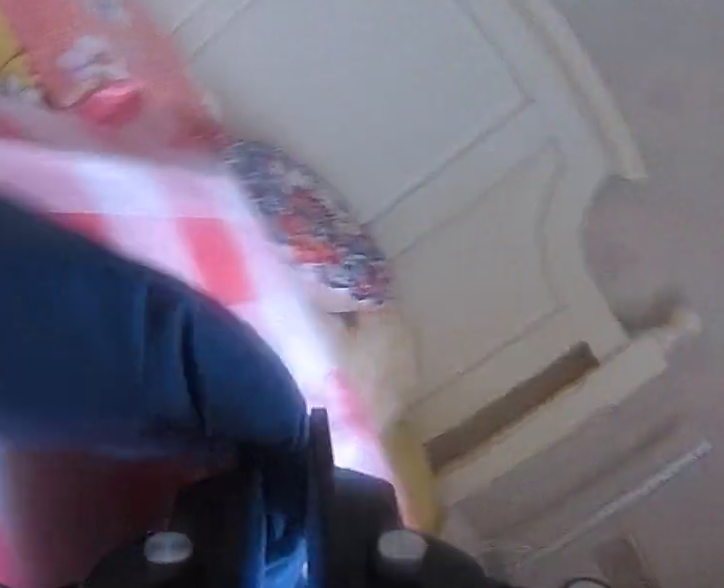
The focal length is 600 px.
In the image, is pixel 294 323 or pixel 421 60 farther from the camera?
pixel 421 60

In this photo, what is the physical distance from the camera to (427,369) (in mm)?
1073

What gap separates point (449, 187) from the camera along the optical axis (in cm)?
105.2

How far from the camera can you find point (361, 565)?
3.05 inches

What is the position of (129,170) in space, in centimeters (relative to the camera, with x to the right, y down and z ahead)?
(-12.2, -6.6, 30.0)

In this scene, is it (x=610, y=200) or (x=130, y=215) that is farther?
(x=610, y=200)

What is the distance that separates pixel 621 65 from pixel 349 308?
0.677 metres

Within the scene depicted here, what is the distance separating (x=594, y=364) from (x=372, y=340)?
40.1cm

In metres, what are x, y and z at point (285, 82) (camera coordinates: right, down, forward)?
(-0.144, -0.414, 1.132)

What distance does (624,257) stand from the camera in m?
1.001

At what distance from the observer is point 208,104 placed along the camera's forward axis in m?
1.048

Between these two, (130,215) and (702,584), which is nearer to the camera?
(130,215)

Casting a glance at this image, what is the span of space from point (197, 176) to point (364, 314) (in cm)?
58.5

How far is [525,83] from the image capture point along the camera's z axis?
1.000 meters

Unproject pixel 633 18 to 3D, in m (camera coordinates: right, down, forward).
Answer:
(0.523, -0.505, 0.971)

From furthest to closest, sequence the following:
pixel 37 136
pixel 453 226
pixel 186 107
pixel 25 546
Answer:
pixel 453 226 > pixel 186 107 > pixel 37 136 > pixel 25 546

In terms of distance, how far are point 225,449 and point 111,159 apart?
0.235 m

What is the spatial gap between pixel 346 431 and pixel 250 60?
0.967 metres

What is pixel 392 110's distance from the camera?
1.076 metres

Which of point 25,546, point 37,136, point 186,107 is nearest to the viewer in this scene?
point 25,546

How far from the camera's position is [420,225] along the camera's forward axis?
42.14 inches

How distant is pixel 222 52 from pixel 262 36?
9.6cm

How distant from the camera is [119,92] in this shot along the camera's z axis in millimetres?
791
